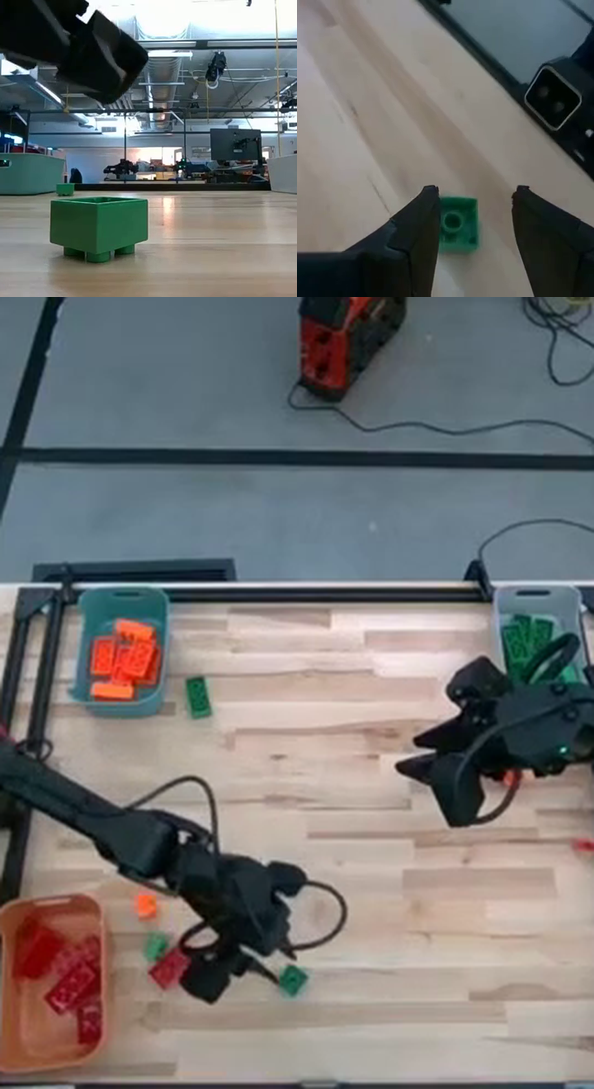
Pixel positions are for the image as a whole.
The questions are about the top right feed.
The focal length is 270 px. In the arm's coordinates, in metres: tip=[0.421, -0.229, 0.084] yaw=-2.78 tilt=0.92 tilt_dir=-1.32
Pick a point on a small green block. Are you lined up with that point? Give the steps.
Small green block: pixel (457, 223)
Spot straight below the gripper: (454, 239)
Error right in the picture ≈ 0.002 m
Error up in the picture ≈ 0.010 m
Picture right, in the arm's axes = (cos(yaw), sin(yaw)) = (cos(-2.78), sin(-2.78)) = (-0.935, -0.354)
Picture up, in the arm's axes = (-sin(yaw), cos(yaw)) = (0.354, -0.935)
Move = error right × picture right + error up × picture up = 0.002 × (-0.935, -0.354) + 0.010 × (0.354, -0.935) = (0.002, -0.010) m
New position = tip + move = (0.421, -0.229) + (0.002, -0.010) = (0.423, -0.239) m
Distance to move = √(0.002² + (-0.010)²) = 0.010 m
Lined up (within 0.02 m)? 0.010 < 0.02, so yes
